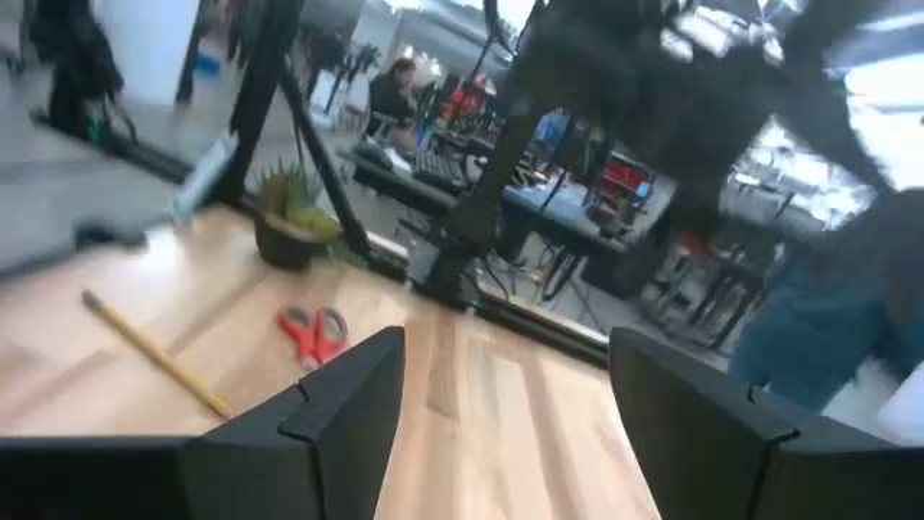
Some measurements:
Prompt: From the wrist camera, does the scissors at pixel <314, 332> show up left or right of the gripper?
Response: Left, I think.

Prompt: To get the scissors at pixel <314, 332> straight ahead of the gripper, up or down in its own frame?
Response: It's down.

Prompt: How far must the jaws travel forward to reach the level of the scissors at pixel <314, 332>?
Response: About 14.0in along the axis.

